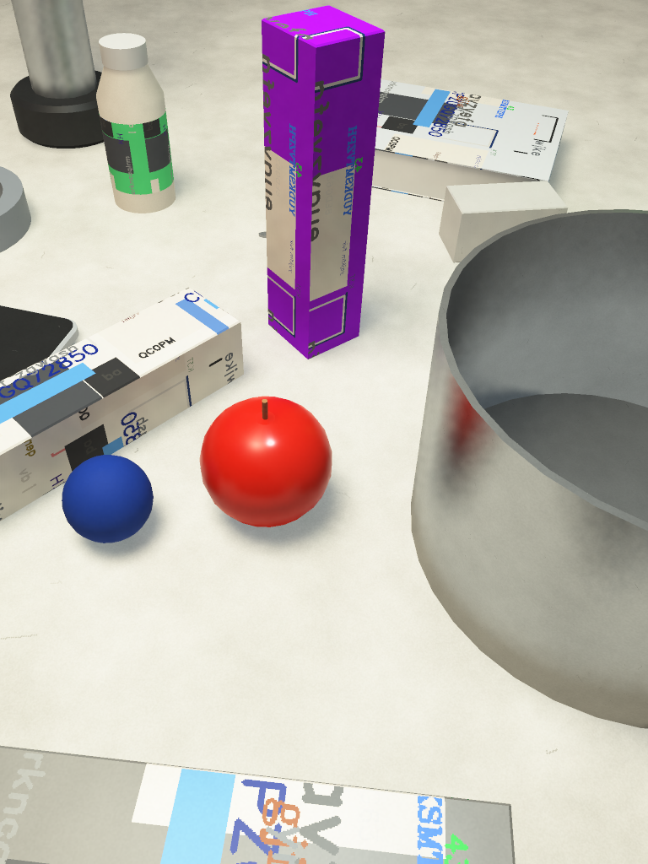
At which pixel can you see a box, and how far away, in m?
(492, 212), 0.496 m

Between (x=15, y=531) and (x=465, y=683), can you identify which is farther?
(x=15, y=531)

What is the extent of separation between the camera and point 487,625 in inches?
11.83

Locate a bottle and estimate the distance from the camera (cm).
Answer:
(134, 126), 50.7 cm

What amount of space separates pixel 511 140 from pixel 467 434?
0.413 m

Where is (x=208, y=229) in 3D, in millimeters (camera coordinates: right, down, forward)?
(-83, -147, 541)

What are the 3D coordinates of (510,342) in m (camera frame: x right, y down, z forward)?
(0.096, -0.046, 0.385)

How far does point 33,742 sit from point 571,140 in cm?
63.1

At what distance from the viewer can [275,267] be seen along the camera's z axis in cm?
42.6

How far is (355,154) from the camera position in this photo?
36.8cm

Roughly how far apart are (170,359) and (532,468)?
210 mm

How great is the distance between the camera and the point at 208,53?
78.4 centimetres

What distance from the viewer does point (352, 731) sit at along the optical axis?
289 mm

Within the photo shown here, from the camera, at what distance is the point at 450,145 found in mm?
578

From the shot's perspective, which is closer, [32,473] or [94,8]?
[32,473]

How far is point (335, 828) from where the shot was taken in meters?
0.184

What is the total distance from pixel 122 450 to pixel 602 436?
0.831ft

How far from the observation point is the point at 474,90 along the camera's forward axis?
738mm

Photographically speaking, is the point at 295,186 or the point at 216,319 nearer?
the point at 295,186
